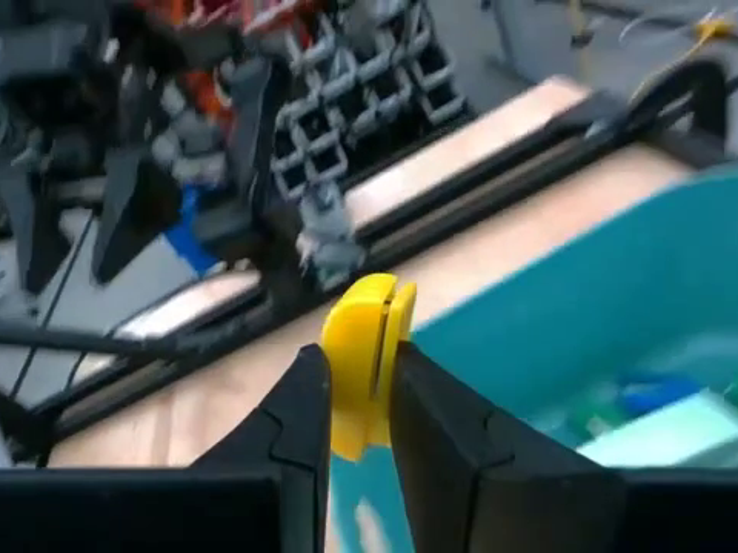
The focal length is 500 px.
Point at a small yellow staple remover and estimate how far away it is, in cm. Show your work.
Location: (363, 354)
Edge pixels: (344, 460), (375, 273)
Size in the image = sqrt((375 - 344)^2 + (460 - 273)^2) = 190 px
Actual size: about 4.1 cm
Distance from the camera = focal length * actual size / size in the image = 500 * 4.1 / 190 = 10.8 cm
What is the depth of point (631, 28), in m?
2.11
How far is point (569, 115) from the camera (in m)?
0.51
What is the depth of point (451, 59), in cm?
197.8
